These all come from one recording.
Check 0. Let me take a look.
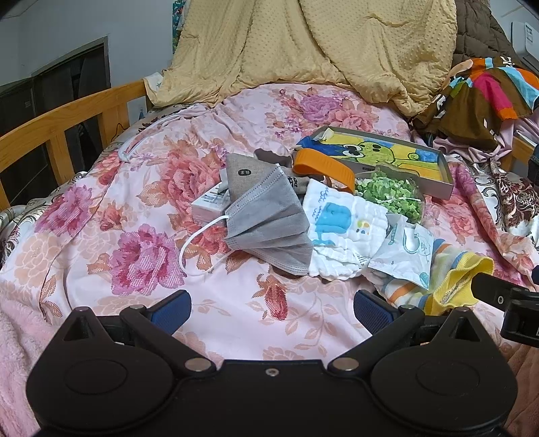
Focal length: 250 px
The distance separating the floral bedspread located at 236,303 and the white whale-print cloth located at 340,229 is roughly 15.1 centimeters.
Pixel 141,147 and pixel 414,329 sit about 43.2 centimeters from each other.
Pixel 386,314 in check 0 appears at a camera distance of 10.0 centimeters.
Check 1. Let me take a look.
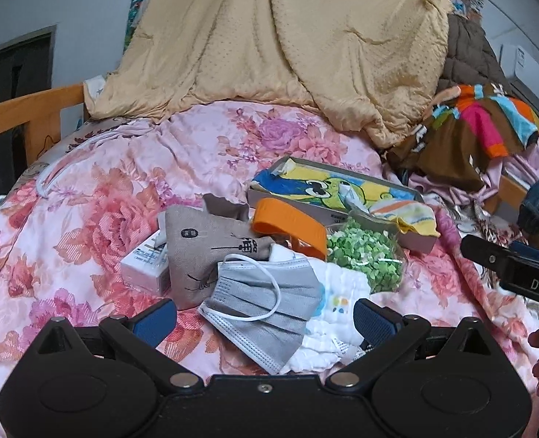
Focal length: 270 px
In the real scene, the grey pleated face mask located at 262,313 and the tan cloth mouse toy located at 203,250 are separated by 7.6 centimeters, point to point.
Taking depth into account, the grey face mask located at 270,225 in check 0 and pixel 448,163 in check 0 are 55.6 centimeters apart.
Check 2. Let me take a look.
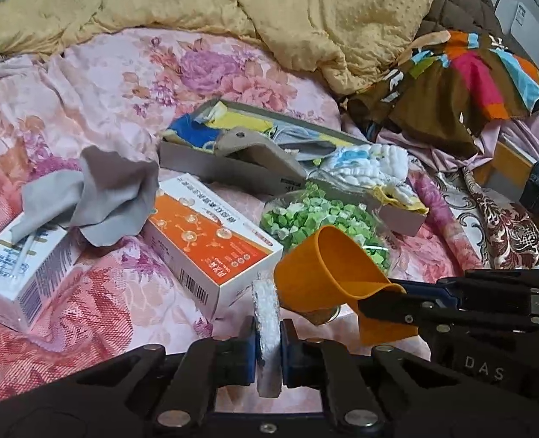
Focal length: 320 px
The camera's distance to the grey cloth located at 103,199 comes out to 22.2 centimeters.
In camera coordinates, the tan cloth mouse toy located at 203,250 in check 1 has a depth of 23.7 centimeters.
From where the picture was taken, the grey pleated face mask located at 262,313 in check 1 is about 21.1 centimeters away.
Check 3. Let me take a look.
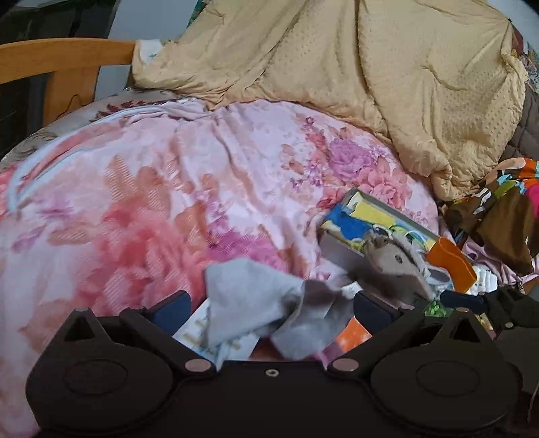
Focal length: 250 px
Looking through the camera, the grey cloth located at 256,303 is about 18.3 centimeters away.
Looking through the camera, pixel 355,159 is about 57.1 centimeters away.
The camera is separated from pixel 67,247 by 11.6 centimeters.
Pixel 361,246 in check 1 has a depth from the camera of 38.0 centimeters.
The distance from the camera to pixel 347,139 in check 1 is 78.9 centimeters.
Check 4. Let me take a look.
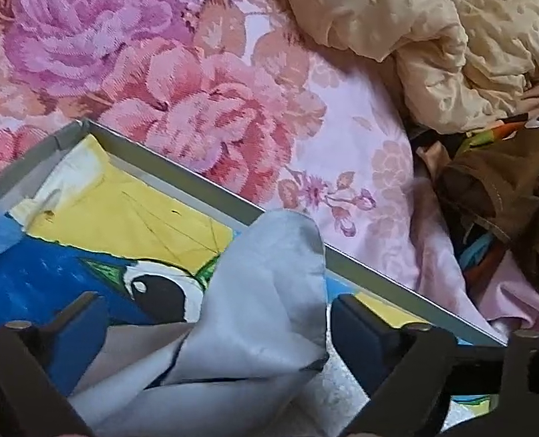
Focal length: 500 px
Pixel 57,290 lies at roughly 23.8 centimeters from the camera.
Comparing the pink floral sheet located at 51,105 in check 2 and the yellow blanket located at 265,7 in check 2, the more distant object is the yellow blanket.
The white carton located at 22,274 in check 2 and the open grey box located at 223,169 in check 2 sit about 27.0 centimeters from each other.
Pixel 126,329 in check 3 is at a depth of 7.8 centimeters.
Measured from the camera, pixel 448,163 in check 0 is 51.6 centimeters away.
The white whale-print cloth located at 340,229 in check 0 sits 30.0 centimeters from the camera.
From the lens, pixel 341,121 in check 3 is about 61.0 centimeters away.
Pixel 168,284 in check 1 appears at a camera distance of 28.6 centimeters.
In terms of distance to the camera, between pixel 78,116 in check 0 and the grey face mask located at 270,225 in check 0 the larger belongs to pixel 78,116 in check 0.
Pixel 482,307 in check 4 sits 39.3 centimeters from the camera.
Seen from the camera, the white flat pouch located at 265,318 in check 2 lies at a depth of 12.3 centimeters.
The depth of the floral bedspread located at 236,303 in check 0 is 24.8 centimeters.
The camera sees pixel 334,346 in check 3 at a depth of 19.9 centimeters.
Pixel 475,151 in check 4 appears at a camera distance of 41.0 centimeters.
